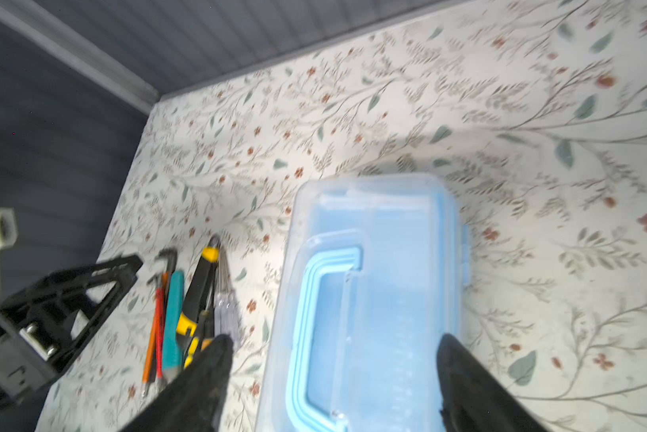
Query: Which way in the image should the light-blue handle @ (x=310, y=420) be dragged so it ends up nearer the blue handle @ (x=172, y=356), left or right?
Result: left
Query: From the camera's perspective, if the gripper moves sideways to knock the blue handle @ (x=172, y=356) aside, is the gripper side farthest from the blue handle @ (x=172, y=356) its left or right?
Result: right
Query: Suppose someone stood far beyond both objects, looking straight back toward the camera. Which would be nearer to them, the blue handle @ (x=172, y=356) or the light-blue handle @ (x=310, y=420)?
Result: the blue handle
